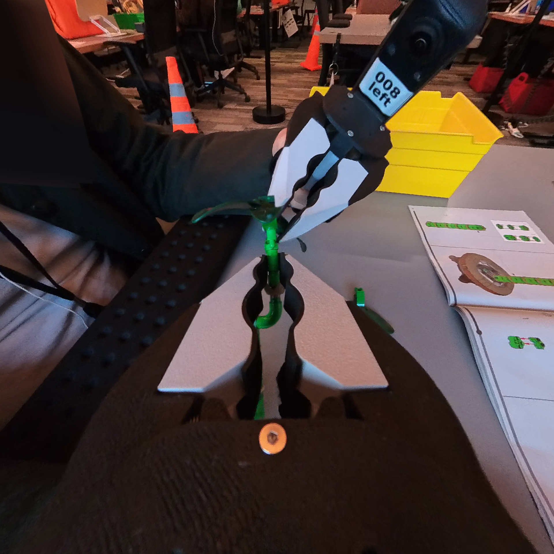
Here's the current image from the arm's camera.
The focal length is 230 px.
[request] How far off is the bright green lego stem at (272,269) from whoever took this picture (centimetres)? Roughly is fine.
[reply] 14 centimetres
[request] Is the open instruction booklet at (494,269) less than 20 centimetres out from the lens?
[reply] no
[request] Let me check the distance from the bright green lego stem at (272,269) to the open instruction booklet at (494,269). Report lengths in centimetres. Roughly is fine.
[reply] 32 centimetres
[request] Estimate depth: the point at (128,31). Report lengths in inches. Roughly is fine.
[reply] 83 inches
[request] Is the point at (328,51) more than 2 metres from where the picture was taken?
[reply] no
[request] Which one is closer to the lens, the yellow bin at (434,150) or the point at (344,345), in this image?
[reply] the point at (344,345)
